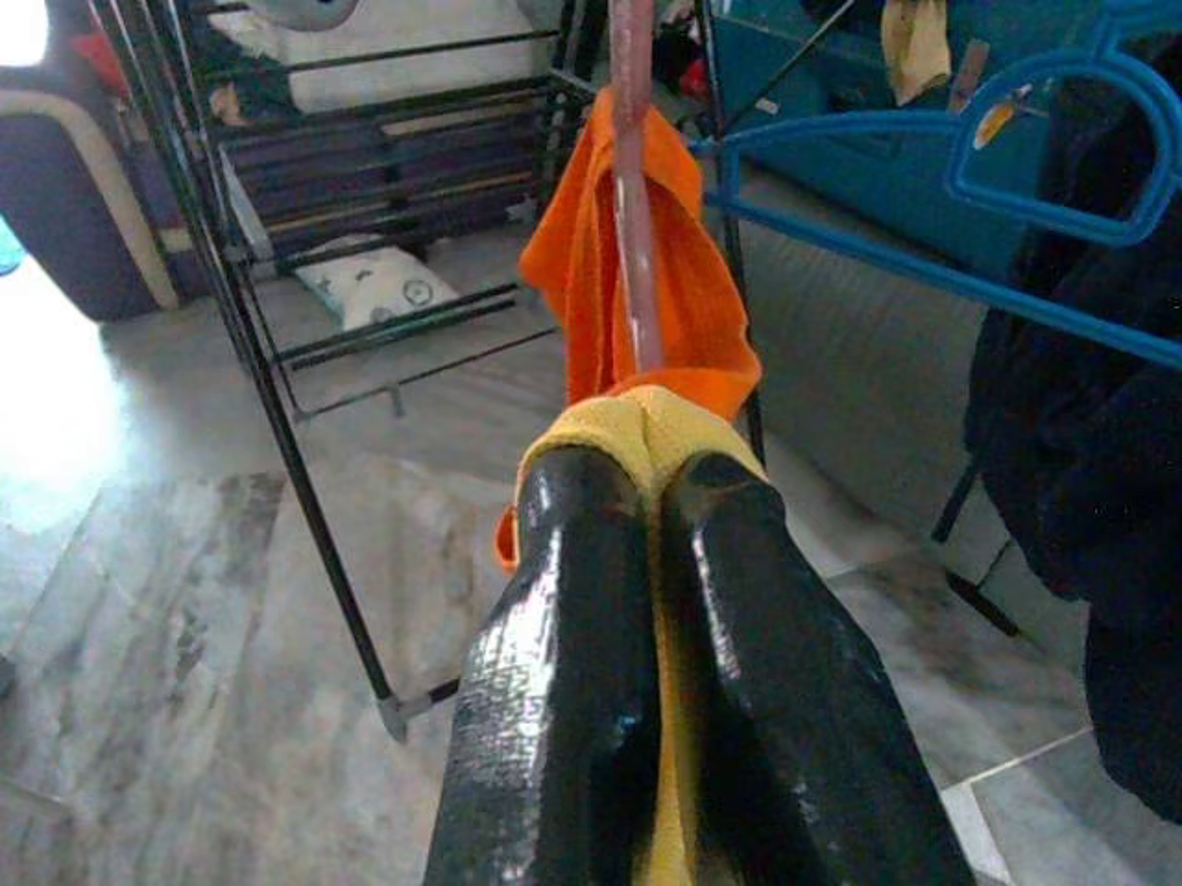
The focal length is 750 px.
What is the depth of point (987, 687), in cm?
89.4
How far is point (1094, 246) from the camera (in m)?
0.410
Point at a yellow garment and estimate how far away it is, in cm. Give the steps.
Pixel: (916, 54)
Edges: (882, 53), (949, 48)
Size in pixels = sqrt((949 - 882)**2 + (53 - 48)**2) = 67 px
Physical size ~ 6.4 cm
Distance = focal length * physical size / size in pixels = 750 * 6.4 / 67 = 71.6 cm
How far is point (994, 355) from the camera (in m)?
0.477
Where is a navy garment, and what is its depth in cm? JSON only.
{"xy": [1073, 423], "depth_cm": 41.9}
